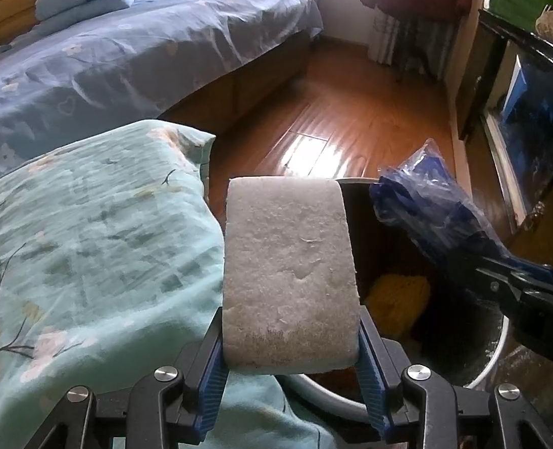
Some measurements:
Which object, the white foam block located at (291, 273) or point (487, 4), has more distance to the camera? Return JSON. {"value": "point (487, 4)"}
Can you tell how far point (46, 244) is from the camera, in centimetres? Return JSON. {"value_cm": 18.8}
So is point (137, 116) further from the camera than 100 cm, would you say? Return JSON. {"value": false}
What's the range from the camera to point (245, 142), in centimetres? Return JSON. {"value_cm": 110.8}
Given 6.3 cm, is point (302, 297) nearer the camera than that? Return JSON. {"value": false}
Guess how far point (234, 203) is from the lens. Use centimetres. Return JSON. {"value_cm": 11.4}
